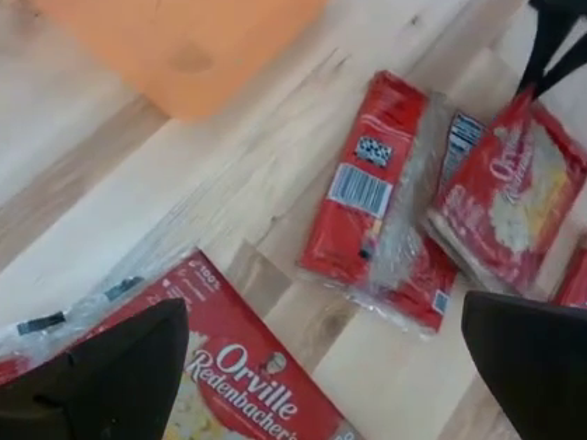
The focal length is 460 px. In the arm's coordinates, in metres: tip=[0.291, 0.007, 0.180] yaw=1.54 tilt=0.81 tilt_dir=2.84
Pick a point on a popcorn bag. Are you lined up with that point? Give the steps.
Popcorn bag: at (505, 202)
Going straight down, the gripper lands at: (219, 389)
Gap right in the picture ≈ 0.195 m
Gap up in the picture ≈ 0.131 m
Picture right, in the arm's axes = (cos(yaw), sin(yaw)) = (cos(1.54), sin(1.54)) = (0.031, 1.000)
Picture up, in the arm's axes = (-sin(yaw), cos(yaw)) = (-1.000, 0.031)
Move = gap right × picture right + gap up × picture up = 0.195 × (0.031, 1.000) + 0.131 × (-1.000, 0.031) = (-0.125, 0.199) m
Goal = tip + move = (0.291, 0.007) + (-0.125, 0.199) = (0.166, 0.206) m
Distance to move = √((-0.125)² + 0.199²) = 0.235 m
Lined up (within 0.02 m)? 0.235 ≥ 0.02, so no
